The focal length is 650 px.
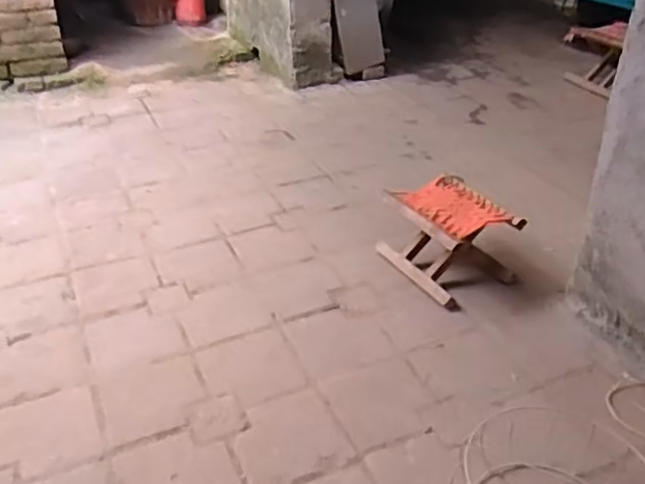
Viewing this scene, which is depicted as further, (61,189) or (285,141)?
(285,141)

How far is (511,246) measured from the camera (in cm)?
176.8

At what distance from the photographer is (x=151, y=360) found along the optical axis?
4.488ft

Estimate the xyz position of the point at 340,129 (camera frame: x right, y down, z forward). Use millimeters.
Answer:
(65, -416, 2393)

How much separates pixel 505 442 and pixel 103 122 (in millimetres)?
1987

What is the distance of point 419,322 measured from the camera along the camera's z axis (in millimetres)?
1470

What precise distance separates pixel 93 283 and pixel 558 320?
111.6 cm

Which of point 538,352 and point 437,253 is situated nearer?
point 538,352

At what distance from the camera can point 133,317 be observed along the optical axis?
4.967 feet

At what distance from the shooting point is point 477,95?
276.7 cm

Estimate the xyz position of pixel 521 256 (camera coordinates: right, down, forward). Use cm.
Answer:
(53.2, 3.7, 172.7)

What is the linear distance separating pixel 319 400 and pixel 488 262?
57.7 cm

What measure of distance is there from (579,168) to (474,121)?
51.2 cm

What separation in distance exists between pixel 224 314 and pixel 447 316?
1.686 feet

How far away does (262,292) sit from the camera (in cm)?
157.6

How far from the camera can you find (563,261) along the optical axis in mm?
1690

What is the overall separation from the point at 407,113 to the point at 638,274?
1.381m

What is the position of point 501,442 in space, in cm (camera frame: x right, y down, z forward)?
(31.7, 35.6, 114.9)

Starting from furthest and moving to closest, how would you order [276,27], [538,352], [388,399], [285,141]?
[276,27] → [285,141] → [538,352] → [388,399]

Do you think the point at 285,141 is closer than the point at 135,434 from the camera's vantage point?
No

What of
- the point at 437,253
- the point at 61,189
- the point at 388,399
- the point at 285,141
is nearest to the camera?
the point at 388,399

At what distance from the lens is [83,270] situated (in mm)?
1651

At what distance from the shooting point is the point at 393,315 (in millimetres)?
1481
